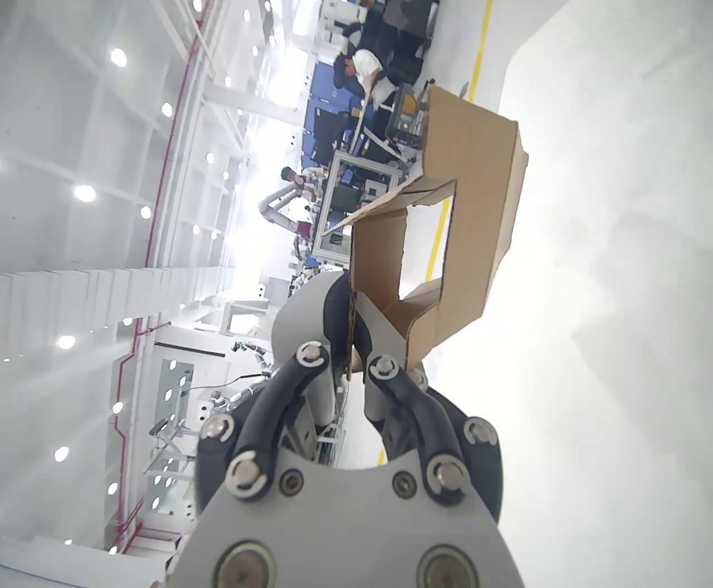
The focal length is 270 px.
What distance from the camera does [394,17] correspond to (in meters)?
3.115

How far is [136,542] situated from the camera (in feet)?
17.211

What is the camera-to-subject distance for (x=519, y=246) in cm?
39.1

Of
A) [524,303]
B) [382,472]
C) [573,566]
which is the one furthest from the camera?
[524,303]

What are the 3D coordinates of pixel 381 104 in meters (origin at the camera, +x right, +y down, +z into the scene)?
(0.363, -2.060, 2.770)

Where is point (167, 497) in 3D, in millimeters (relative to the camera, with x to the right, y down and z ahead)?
(-3989, 4429, 5554)

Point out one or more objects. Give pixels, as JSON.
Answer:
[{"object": "carton", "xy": [473, 196]}]

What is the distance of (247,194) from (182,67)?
9.057ft

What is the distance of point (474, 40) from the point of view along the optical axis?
6.709 feet

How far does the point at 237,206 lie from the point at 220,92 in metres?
2.479

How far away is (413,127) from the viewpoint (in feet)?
8.606

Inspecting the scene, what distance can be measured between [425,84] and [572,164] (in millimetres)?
3567

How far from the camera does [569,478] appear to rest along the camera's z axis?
0.252 metres

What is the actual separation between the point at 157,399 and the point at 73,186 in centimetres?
475.0

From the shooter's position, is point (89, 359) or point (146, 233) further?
point (146, 233)

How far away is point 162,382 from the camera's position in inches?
236.43

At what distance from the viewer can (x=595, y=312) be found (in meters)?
0.268

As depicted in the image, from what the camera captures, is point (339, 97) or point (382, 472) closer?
point (382, 472)
